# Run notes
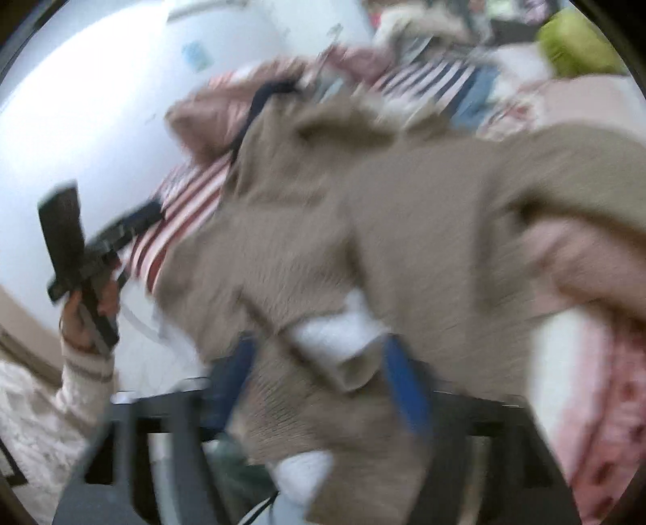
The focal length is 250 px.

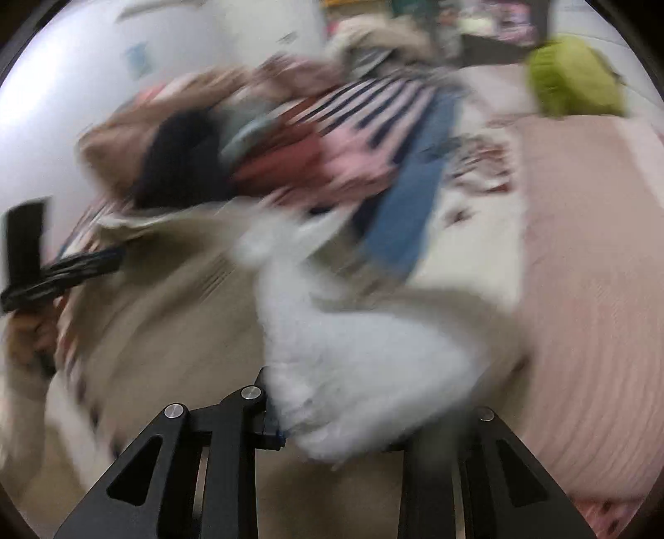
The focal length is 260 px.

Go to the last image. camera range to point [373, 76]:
120.4cm
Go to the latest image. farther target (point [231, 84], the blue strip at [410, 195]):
point [231, 84]
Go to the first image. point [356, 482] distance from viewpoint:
12.3cm
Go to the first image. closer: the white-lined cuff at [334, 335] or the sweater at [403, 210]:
the white-lined cuff
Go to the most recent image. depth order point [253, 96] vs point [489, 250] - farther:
point [253, 96]
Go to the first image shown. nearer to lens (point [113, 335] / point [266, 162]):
point [113, 335]
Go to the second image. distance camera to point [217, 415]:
7.0cm
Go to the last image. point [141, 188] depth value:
27.4cm
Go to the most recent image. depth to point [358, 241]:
27.7cm
